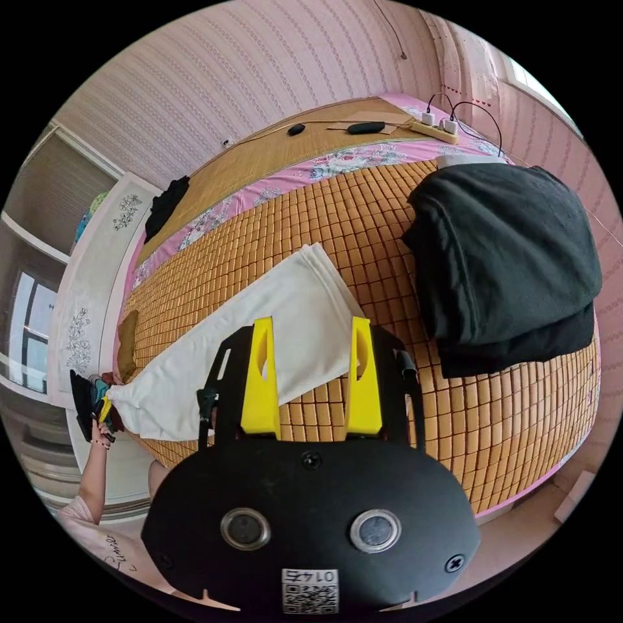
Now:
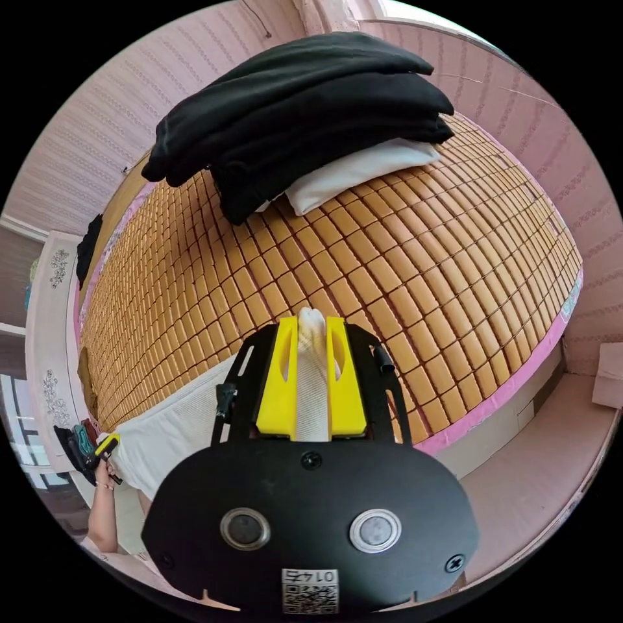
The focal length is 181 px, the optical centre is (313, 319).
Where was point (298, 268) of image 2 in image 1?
[455, 414]
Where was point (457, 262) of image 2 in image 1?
[528, 432]
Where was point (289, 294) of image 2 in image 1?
[442, 430]
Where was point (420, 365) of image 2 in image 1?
[482, 484]
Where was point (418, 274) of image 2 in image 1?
[509, 437]
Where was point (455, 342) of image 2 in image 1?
[503, 475]
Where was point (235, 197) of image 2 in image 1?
[463, 367]
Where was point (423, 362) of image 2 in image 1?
[484, 483]
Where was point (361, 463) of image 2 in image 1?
on the gripper
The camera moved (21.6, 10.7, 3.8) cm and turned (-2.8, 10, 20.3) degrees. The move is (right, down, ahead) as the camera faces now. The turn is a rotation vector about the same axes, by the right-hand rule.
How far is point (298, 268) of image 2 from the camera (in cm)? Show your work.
Match in image 1: (455, 414)
Lens distortion: too large to triangulate
Estimated depth ~ 19.1 cm
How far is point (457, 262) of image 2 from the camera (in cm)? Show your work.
Match in image 1: (528, 432)
Lens distortion: too large to triangulate
Estimated depth ~ 15.0 cm
